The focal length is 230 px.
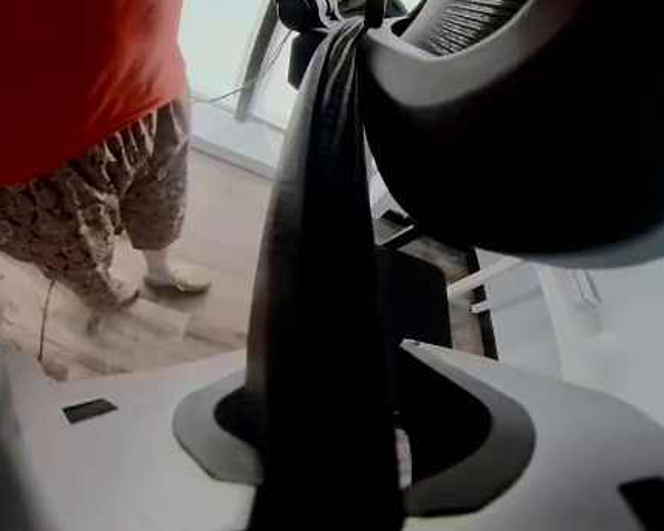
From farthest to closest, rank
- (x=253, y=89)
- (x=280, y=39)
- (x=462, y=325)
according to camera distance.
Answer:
1. (x=462, y=325)
2. (x=253, y=89)
3. (x=280, y=39)

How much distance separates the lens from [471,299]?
1.529m

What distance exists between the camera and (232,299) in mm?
929

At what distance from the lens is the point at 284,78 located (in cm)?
97.2

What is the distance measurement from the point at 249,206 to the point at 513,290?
1.682 metres

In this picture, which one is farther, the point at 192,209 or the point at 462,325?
the point at 462,325

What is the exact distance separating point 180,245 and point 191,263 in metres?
0.095

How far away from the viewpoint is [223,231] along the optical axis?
1.004 metres

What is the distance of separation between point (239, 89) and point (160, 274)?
0.990 m

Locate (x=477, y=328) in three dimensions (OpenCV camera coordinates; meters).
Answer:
(0.990, 0.477, 1.462)

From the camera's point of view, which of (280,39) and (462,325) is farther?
(462,325)

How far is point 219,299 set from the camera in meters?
0.904

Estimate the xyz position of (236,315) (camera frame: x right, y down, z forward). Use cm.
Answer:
(-37.7, 20.2, 91.5)

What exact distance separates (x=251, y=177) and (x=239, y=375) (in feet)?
4.043

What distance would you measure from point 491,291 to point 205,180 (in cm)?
187.3

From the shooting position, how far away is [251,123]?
1.152m

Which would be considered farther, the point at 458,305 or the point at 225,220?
the point at 458,305

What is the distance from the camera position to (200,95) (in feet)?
3.401

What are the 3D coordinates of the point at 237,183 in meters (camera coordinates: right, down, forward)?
(-0.487, -0.399, 1.103)

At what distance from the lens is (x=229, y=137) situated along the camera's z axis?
3.506 feet

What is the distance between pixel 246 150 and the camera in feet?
3.579

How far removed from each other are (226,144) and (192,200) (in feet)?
1.112

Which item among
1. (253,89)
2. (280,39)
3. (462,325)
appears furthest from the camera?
(462,325)
